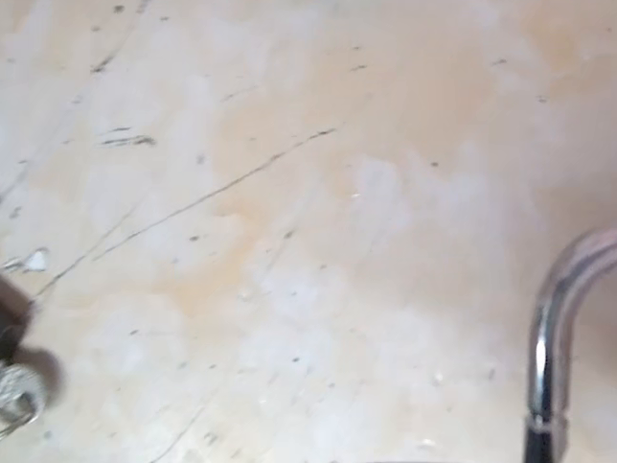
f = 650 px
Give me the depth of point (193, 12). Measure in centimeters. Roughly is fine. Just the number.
19
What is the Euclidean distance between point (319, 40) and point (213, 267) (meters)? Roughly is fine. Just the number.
0.07
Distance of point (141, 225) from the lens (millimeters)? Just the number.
200
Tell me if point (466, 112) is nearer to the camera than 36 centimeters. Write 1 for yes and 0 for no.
1
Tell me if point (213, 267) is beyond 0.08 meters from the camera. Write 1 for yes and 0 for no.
1
